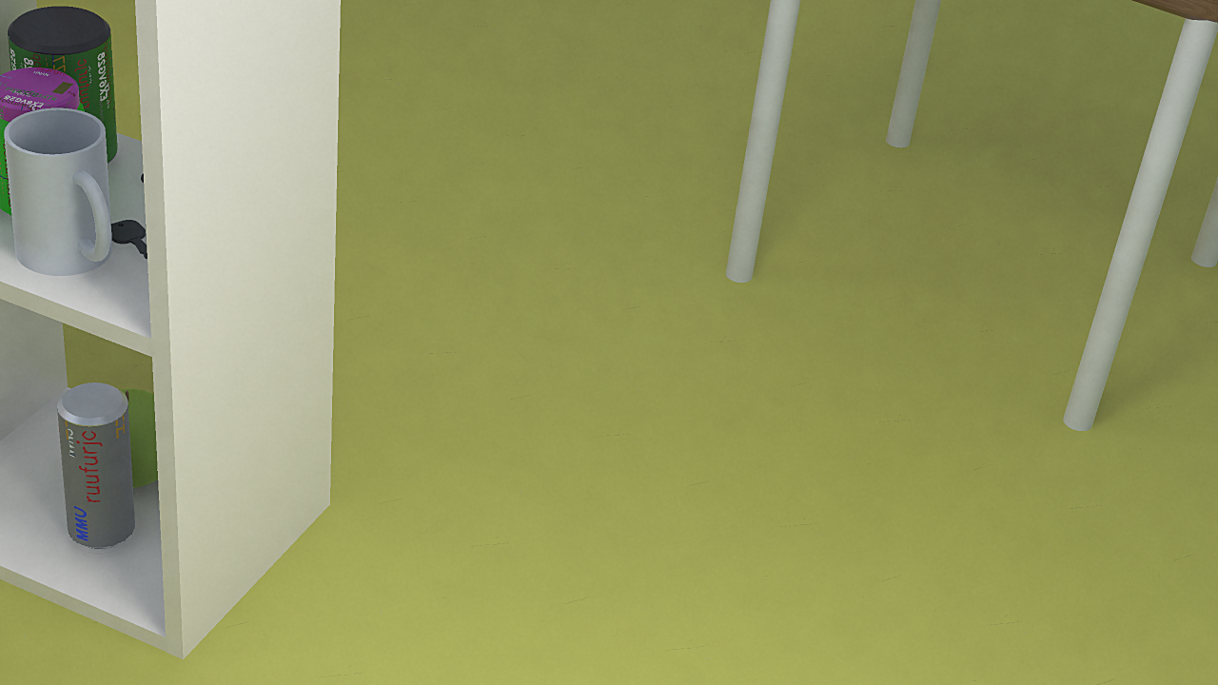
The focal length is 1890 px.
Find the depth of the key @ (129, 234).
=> ~138 cm
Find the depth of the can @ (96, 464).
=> ~147 cm
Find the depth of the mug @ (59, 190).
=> ~130 cm
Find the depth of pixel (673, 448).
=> ~173 cm
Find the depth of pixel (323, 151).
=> ~140 cm
